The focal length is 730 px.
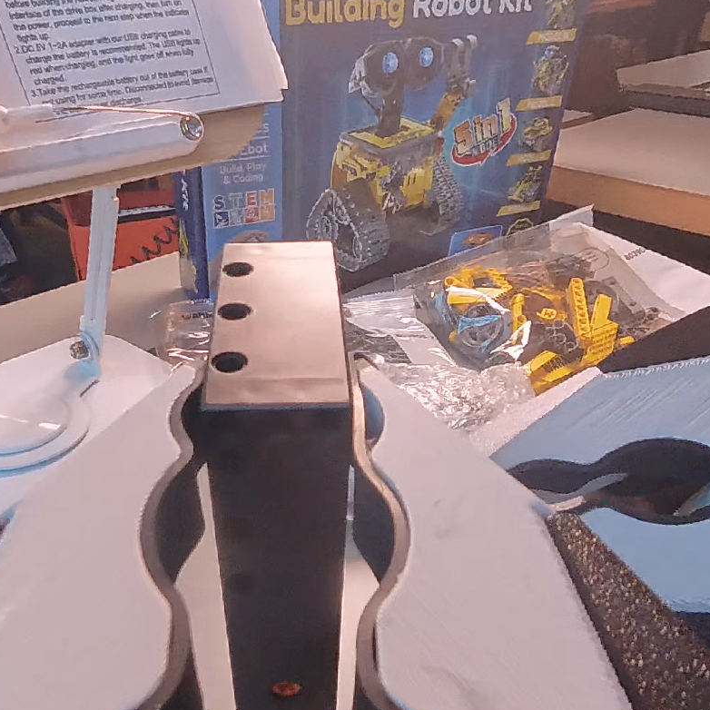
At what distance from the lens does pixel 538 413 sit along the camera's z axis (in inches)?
6.93

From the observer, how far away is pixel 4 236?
221.4 centimetres

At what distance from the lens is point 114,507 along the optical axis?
0.092 meters

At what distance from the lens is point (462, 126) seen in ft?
1.997

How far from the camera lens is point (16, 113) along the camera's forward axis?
0.308 meters

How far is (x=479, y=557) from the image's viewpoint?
88mm

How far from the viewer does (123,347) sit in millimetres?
505

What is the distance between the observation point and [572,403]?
6.90 inches
